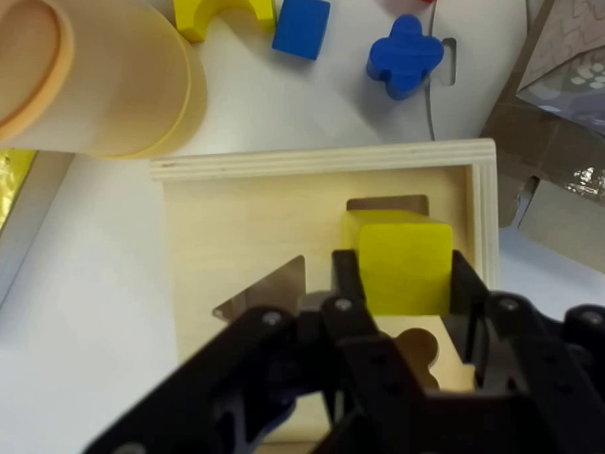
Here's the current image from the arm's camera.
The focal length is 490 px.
How far apart, point to point, are point column 154, row 108 and point column 452, row 370? Give it in centimeters. Leave out the unit. 19.0
What distance separates point column 154, row 108 from the camera? Give it in centimeters. Leave out the unit. 24.4
Need the farther of point column 172, row 120 and point column 471, row 349 from the camera. point column 172, row 120
Report the depth value at point column 211, row 162. Give it in centimeters. Leave out the unit. 19.2
i need the depth for point column 533, row 312
Give it in centimeters. Leave out the unit. 12.4
